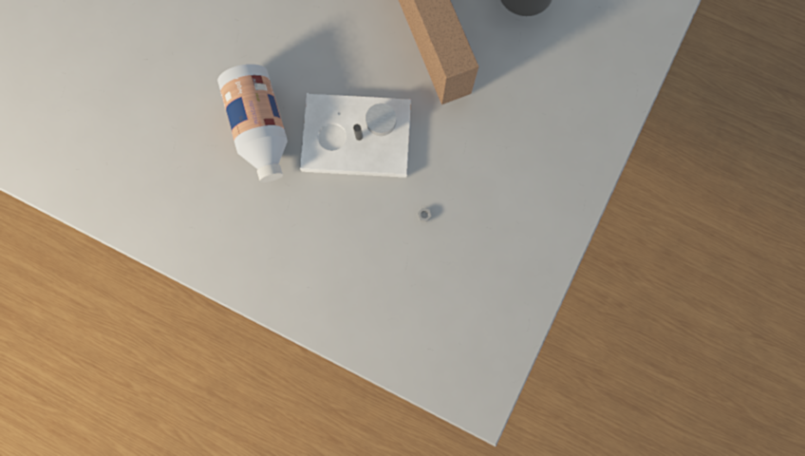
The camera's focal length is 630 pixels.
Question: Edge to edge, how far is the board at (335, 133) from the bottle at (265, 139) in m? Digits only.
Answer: 0.020

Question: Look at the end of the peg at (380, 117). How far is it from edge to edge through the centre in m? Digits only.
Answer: 0.040

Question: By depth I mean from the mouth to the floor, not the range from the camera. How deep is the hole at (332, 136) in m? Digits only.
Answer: 0.006

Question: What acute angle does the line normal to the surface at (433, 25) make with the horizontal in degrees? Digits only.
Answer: 90

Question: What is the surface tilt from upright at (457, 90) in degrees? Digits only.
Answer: 0

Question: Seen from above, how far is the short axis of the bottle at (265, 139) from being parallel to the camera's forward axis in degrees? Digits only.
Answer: 73

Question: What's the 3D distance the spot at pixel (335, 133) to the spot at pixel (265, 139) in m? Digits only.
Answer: 0.100

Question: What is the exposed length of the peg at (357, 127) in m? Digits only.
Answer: 0.038

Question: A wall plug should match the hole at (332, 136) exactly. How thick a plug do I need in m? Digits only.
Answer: 0.038

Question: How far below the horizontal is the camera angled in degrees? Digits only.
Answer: 81

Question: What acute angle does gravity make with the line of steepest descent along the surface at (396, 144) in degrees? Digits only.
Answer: 90

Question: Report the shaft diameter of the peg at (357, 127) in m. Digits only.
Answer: 0.011

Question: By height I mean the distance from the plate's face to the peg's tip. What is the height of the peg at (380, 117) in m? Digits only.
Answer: 0.014

